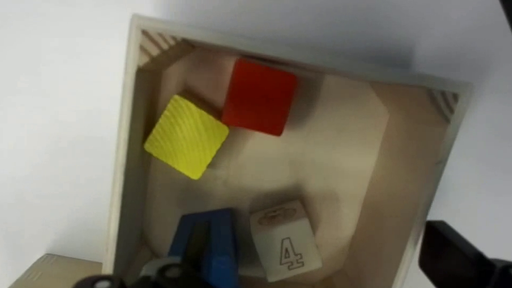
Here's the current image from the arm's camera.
How wide should I open the fingers to get around the red block near (262, 86)? Reply in plain English.
Measured across, the red block near (262, 86) comes to 2.9 cm.
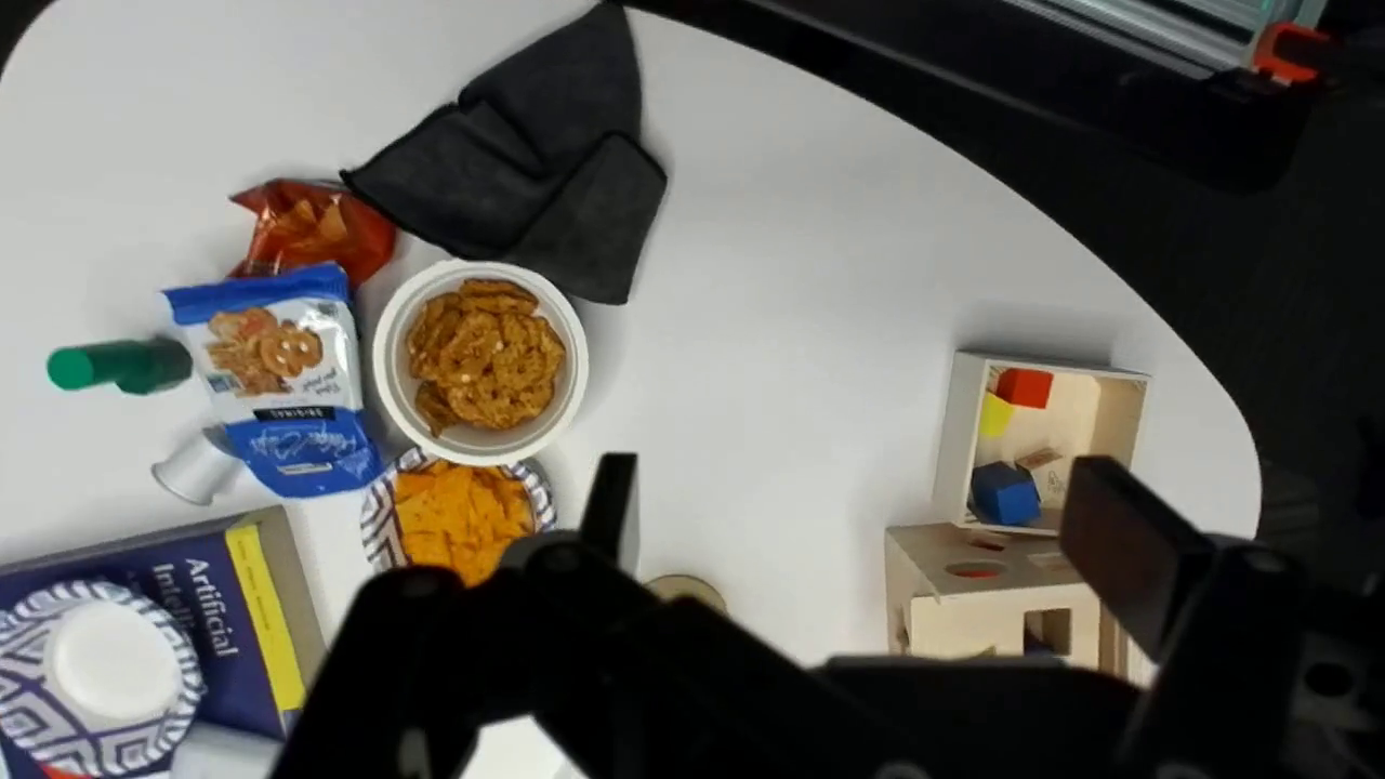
How wide should I open the fingers to get around the blue block near (1002, 485)? Reply in plain English.
Measured across, the blue block near (1002, 485) comes to 4.9 cm.
